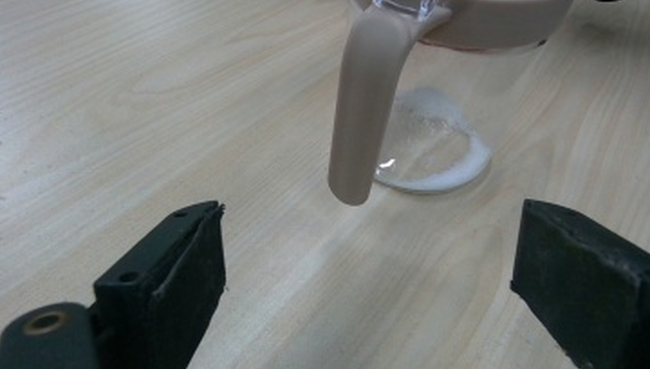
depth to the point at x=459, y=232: 17.0 cm
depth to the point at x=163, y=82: 23.0 cm
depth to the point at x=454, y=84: 14.5 cm
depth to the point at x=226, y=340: 13.7 cm
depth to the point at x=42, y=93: 21.8 cm
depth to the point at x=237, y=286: 15.0 cm
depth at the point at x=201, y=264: 8.4 cm
